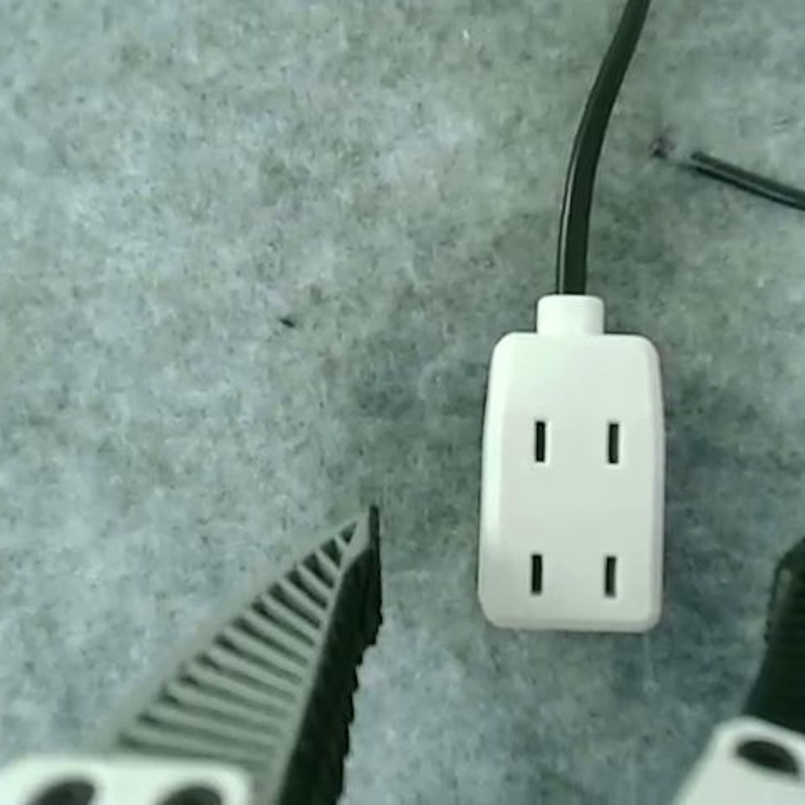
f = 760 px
- farther from camera (the white rectangular plastic outlet socket vs the grey carpet-textured table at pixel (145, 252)): The grey carpet-textured table.
- length (the white rectangular plastic outlet socket): 5.2 cm.
- real distance the grey carpet-textured table to the white rectangular plastic outlet socket at pixel (572, 478): 9.3 cm.
